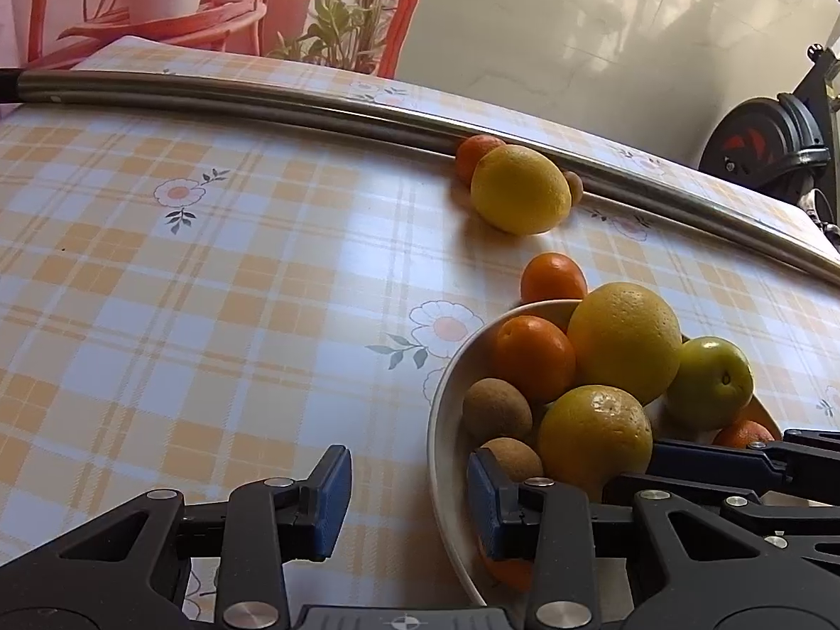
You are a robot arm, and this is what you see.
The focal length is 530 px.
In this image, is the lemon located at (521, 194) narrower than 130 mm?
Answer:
Yep.
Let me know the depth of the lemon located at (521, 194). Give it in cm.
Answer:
Roughly 29.9 cm.
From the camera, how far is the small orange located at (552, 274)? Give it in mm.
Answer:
Roughly 265 mm.
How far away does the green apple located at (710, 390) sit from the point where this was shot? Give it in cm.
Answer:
Roughly 21.7 cm.
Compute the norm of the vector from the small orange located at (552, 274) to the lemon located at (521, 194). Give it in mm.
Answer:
Roughly 62 mm.
